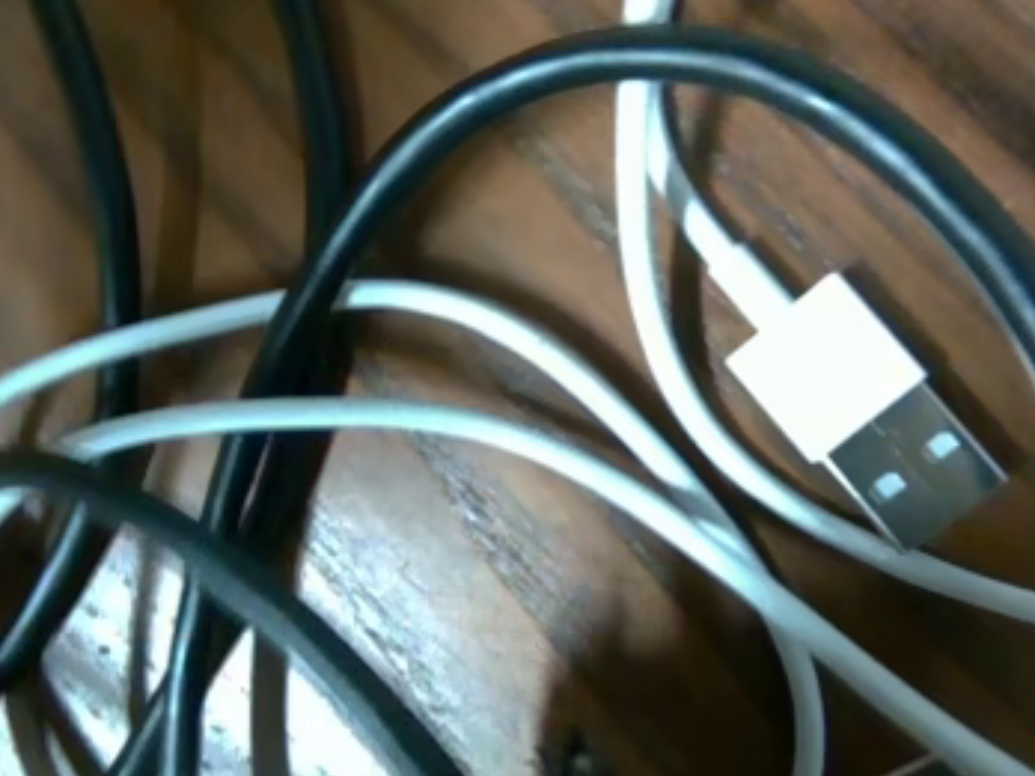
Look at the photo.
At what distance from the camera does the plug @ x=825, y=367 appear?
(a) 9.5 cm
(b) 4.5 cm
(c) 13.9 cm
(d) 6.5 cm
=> a
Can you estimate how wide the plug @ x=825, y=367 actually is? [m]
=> 0.014 m
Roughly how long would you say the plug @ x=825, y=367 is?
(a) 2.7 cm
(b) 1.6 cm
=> a
